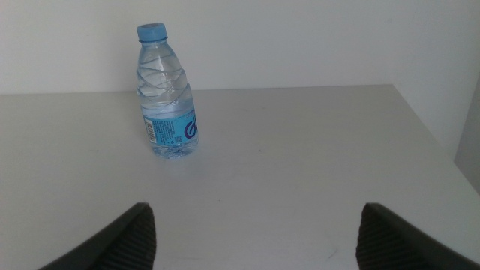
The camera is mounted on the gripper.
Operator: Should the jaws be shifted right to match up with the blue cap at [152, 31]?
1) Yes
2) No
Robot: 2) No
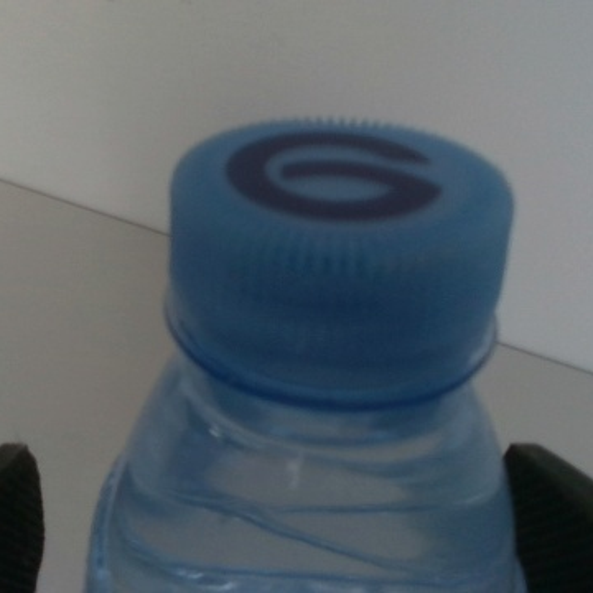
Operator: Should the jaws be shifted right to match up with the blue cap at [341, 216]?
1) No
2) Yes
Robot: 2) Yes
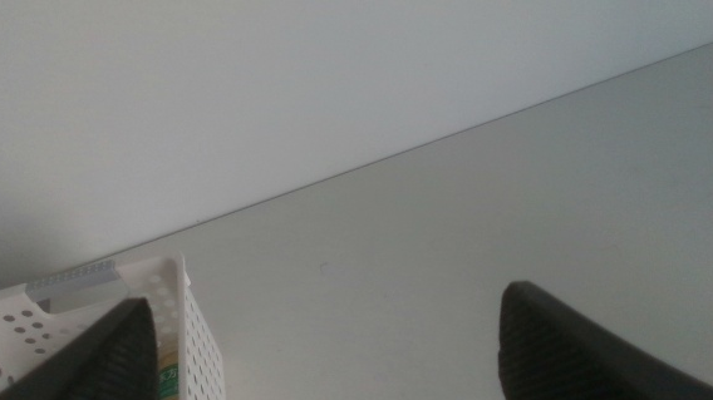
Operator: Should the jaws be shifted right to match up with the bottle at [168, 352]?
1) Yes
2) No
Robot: 2) No
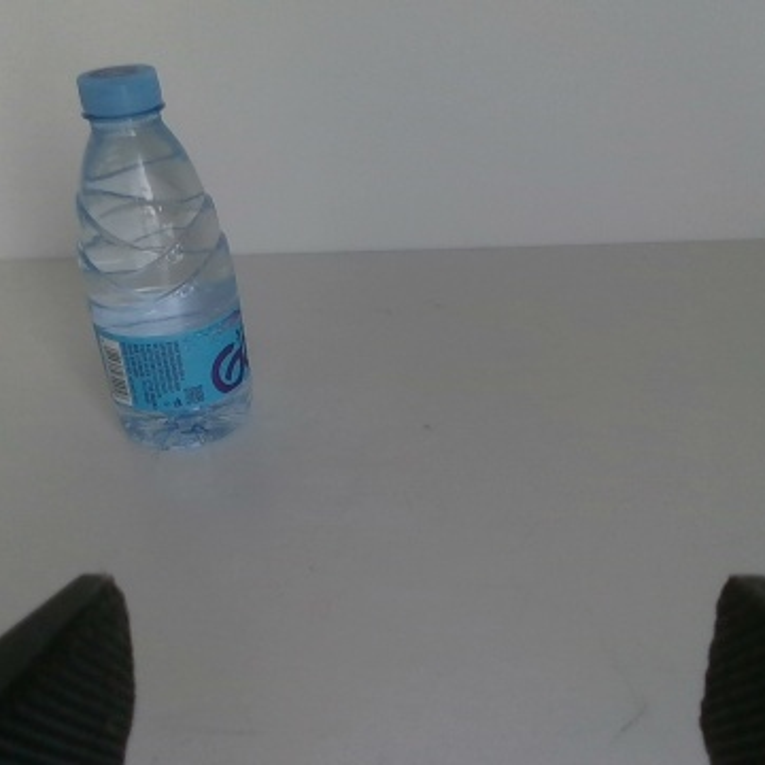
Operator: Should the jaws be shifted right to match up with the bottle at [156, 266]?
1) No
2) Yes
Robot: 1) No
